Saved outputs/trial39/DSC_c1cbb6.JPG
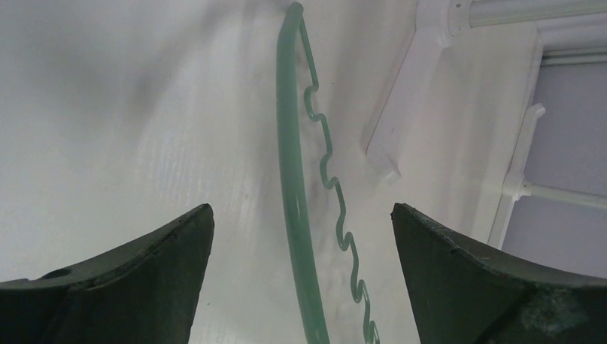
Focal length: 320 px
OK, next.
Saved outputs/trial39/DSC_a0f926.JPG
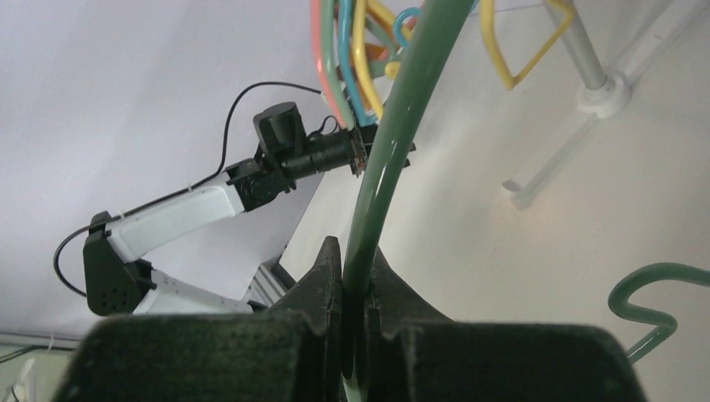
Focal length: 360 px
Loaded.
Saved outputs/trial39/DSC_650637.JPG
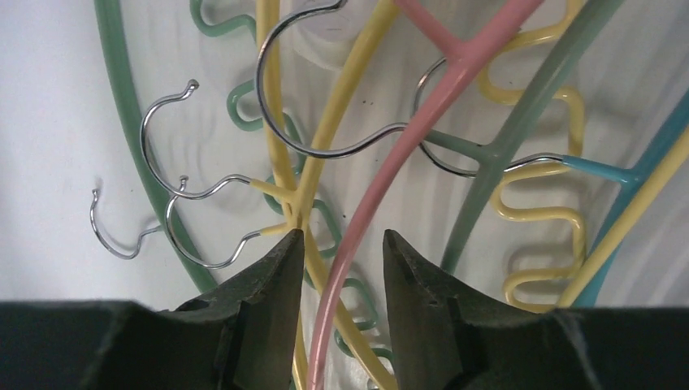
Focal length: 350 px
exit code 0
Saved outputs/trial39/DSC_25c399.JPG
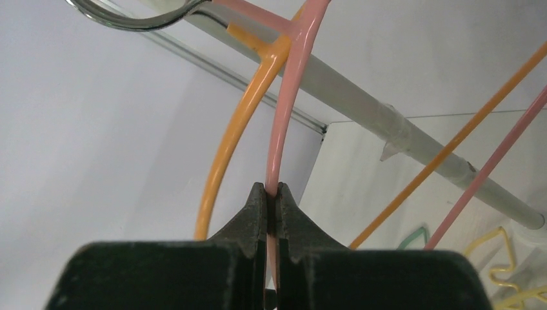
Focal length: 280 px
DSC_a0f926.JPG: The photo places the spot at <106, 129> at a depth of 28.7 in.
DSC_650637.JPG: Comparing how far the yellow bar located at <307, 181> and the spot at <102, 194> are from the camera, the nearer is the yellow bar located at <307, 181>.
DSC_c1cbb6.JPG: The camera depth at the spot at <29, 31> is 5.0 in.
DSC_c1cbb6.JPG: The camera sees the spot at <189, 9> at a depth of 6.7 in.
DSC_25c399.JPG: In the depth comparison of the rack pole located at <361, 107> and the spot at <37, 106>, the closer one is the rack pole located at <361, 107>.
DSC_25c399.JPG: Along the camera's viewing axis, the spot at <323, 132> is 38.4 in out.
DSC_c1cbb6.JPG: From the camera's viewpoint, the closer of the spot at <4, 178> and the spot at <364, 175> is the spot at <4, 178>.
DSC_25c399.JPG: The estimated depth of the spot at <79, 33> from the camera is 26.1 in.
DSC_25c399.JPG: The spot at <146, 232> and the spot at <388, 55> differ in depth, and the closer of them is the spot at <388, 55>.
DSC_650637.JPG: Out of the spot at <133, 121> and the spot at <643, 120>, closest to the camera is the spot at <643, 120>.
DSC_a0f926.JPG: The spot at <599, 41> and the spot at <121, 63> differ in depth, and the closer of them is the spot at <599, 41>.
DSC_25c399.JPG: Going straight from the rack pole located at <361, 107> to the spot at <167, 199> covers 28.4 in.
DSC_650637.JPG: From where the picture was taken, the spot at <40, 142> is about 10.2 in away.
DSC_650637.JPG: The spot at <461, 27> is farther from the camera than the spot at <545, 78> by 1.1 in.
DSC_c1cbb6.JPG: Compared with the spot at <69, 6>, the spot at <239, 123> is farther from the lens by 2.6 in.
